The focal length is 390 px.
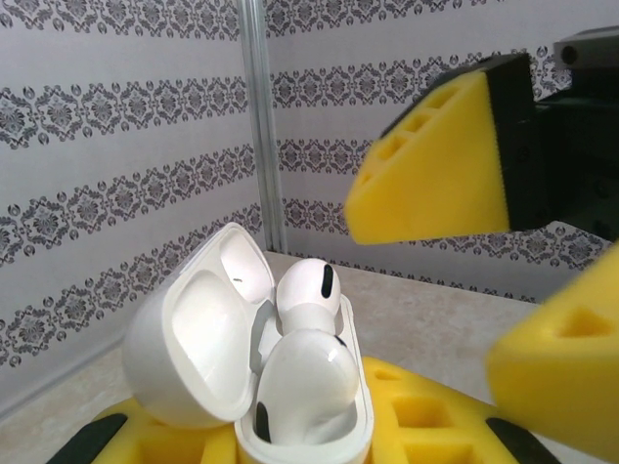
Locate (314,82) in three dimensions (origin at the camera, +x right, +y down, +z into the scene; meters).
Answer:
(0.009, -0.290, 0.746)

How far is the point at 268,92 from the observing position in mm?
801

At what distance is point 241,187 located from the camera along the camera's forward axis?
821 mm

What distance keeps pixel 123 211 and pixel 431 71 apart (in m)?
0.545

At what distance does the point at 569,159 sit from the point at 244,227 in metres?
0.755

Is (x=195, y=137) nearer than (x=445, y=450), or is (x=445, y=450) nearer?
(x=445, y=450)

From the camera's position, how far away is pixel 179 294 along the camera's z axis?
0.063 meters

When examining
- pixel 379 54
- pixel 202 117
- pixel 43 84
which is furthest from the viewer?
pixel 202 117

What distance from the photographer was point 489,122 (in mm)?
124

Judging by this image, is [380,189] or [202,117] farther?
[202,117]

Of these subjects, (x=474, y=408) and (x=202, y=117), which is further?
(x=202, y=117)

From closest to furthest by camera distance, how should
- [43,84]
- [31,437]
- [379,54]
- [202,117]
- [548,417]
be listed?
[548,417], [31,437], [43,84], [379,54], [202,117]

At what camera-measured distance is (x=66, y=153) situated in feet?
1.689

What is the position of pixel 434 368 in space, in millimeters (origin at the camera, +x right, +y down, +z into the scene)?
(158, 173, 486)

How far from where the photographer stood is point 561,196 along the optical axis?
0.455 ft

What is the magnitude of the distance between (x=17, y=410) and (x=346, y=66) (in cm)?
72.5

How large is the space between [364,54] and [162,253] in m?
0.499

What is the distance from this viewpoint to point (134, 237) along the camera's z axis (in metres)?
0.619

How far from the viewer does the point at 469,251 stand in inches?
27.61

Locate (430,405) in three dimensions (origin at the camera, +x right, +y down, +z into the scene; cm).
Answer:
(2.2, 3.2, 7.0)

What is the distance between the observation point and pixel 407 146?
121 millimetres

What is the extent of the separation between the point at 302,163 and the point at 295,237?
0.589ft

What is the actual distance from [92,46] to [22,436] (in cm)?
50.2
